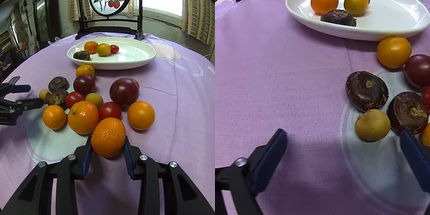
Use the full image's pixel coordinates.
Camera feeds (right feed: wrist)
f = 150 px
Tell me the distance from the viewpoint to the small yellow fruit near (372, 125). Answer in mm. Around 115 millimeters.
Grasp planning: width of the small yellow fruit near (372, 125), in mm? Around 29 millimeters.
